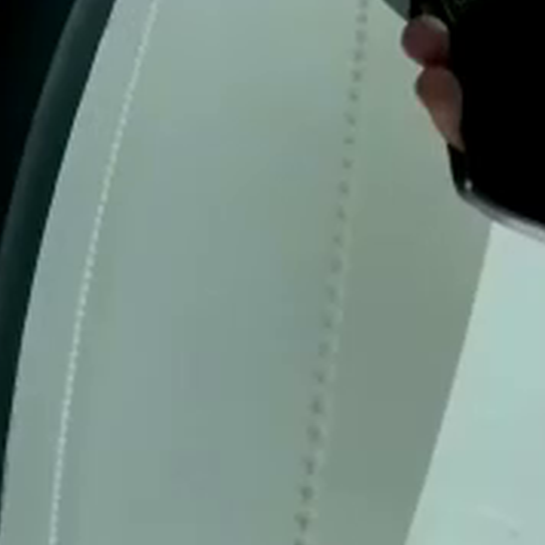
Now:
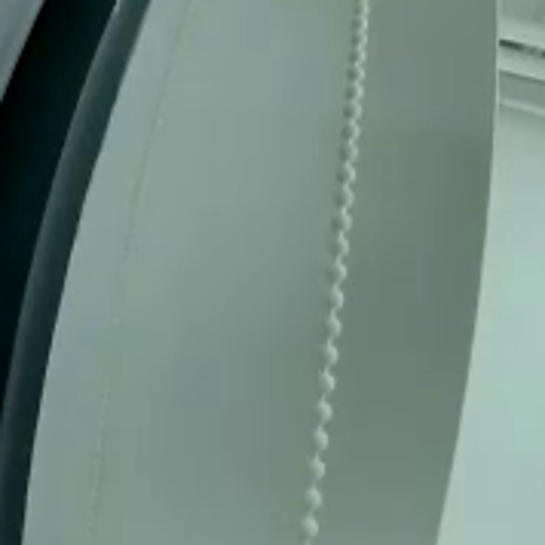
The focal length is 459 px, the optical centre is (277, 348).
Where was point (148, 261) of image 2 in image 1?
[172, 55]
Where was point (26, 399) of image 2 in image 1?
[37, 180]
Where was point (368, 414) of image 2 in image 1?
[389, 205]
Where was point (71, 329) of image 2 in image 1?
[89, 119]
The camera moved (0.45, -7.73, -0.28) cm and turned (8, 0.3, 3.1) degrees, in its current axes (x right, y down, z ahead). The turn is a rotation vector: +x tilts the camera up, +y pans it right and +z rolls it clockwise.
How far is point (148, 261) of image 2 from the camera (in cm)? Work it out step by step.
Same point in image 1: (172, 55)
Lens distortion: too large to triangulate
Estimated depth ≈ 24.8 cm
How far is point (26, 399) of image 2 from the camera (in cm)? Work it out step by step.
Same point in image 1: (37, 180)
Lens distortion: too large to triangulate
Estimated depth ≈ 22.9 cm
